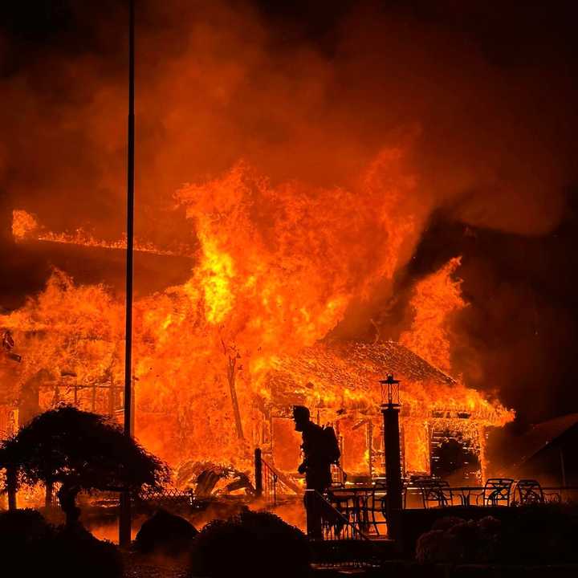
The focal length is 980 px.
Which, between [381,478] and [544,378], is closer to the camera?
[381,478]

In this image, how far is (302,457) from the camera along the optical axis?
99.3 ft

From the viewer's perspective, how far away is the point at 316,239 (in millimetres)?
33375

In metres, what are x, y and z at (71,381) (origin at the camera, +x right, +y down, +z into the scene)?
(-5.63, 2.40, 25.38)

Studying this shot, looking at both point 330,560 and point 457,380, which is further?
point 457,380

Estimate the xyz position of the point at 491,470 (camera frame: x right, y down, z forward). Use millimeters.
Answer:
(7949, 7130, 38375)

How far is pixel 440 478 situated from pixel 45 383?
13.6 meters

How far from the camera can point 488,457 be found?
40.4m

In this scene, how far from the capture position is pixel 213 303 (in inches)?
1160

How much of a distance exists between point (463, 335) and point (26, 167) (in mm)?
20417

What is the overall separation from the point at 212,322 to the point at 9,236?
6.77 metres

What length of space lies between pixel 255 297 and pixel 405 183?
28.8 ft

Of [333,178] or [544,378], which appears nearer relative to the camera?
[333,178]

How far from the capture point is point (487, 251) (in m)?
45.2

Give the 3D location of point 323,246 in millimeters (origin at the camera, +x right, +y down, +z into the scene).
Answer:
(1197, -1444, 33531)

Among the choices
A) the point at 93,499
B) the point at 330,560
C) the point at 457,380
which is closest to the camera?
the point at 330,560

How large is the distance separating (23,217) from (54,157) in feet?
11.2

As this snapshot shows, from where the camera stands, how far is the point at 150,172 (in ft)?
120

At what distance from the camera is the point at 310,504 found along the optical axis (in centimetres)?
1900

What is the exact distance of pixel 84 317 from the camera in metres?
26.1

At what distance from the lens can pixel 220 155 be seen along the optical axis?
36.5 m

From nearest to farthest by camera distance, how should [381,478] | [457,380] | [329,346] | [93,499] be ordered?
[93,499]
[381,478]
[329,346]
[457,380]

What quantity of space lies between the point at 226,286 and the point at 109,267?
3709 mm
